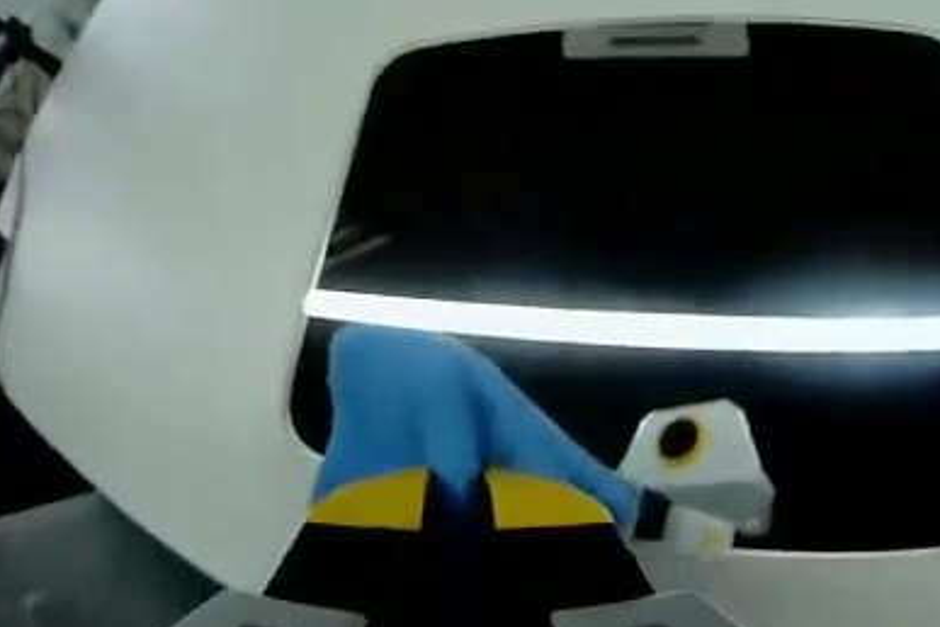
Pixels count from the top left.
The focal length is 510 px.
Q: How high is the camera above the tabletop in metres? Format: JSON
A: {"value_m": 0.140}
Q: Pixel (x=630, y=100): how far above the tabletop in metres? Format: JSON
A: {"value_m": 0.000}
